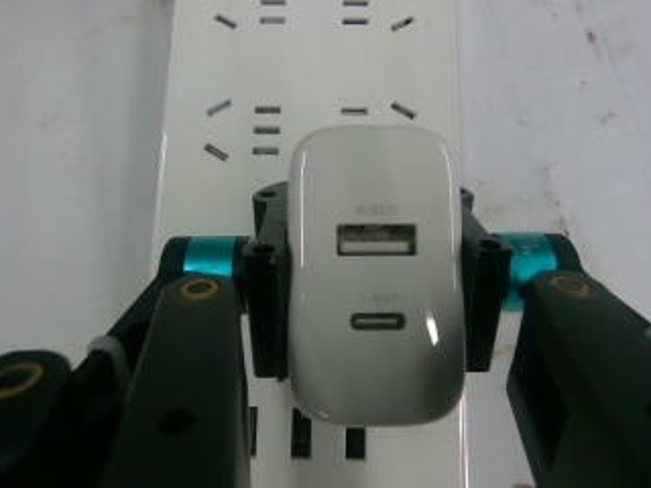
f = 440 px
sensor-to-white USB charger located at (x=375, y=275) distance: 3.4in
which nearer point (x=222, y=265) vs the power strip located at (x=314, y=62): Point (x=222, y=265)
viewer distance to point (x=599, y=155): 6.2in
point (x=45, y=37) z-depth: 6.5in
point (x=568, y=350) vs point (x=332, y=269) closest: Point (x=568, y=350)
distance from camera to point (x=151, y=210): 6.1in
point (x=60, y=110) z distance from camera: 6.3in
